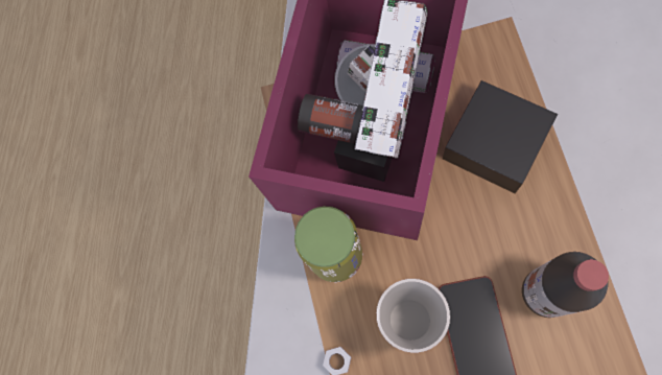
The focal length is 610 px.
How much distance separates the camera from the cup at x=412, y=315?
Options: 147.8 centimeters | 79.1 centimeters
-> 79.1 centimeters
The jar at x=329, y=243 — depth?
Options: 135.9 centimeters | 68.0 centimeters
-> 68.0 centimeters
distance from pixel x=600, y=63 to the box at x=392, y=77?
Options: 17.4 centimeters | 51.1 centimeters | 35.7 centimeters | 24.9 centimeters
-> 35.7 centimeters
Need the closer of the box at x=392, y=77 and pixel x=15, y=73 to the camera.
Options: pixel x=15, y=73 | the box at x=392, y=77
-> the box at x=392, y=77
